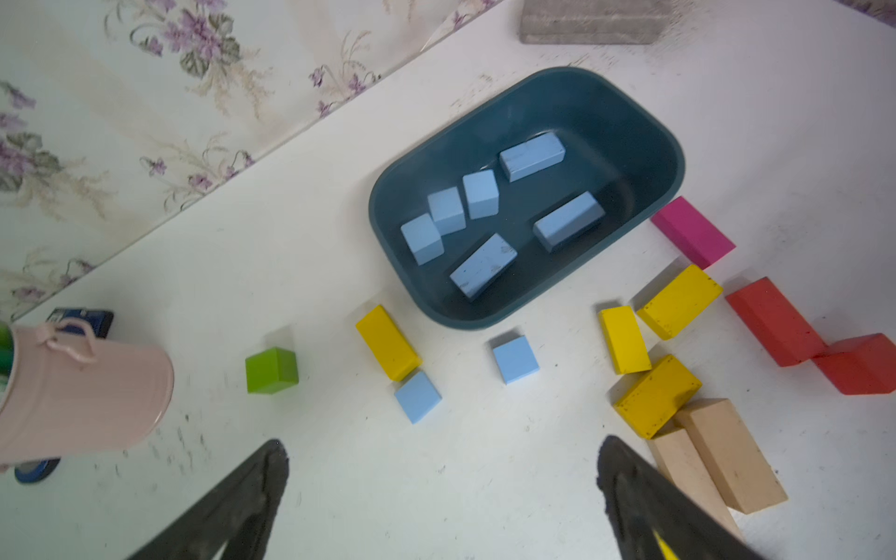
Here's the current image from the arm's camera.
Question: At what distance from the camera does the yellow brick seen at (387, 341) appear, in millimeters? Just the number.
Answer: 267

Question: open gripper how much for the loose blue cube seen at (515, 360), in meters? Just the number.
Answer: 0.031

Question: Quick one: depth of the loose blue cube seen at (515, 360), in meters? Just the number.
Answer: 0.260

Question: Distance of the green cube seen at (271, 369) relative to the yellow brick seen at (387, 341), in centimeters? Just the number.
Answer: 10.4

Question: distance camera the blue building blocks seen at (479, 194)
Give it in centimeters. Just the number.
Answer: 30.2

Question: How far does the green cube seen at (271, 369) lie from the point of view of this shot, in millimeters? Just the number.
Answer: 272

